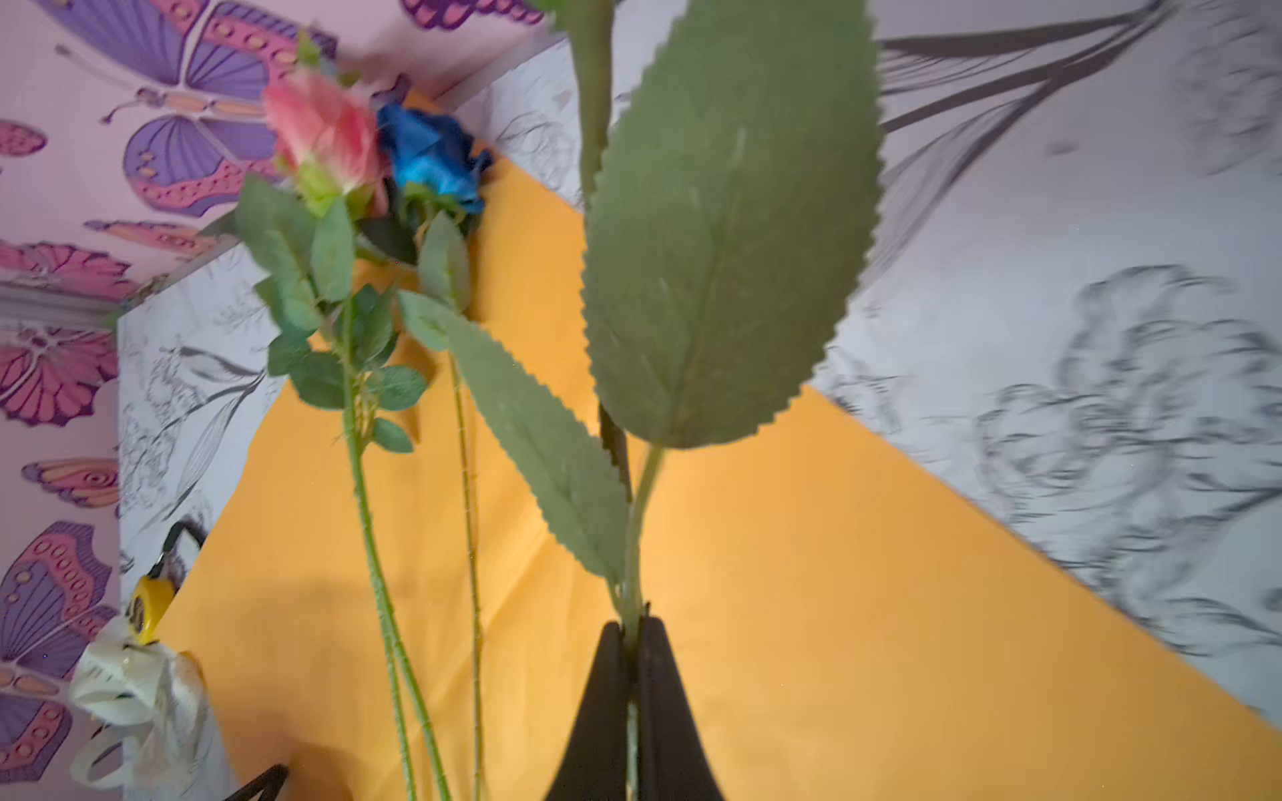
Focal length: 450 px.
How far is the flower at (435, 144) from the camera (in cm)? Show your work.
Physical span: about 4.6 cm
Edge pixels: (421, 184), (447, 115)
Span in the image = sqrt((447 - 421)^2 + (184 - 115)^2) = 74 px
Distance from the camera = focal length * physical span / span in the image = 450 * 4.6 / 74 = 28.0 cm
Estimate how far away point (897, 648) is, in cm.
19.2
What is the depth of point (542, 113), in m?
0.29
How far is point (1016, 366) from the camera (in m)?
0.18
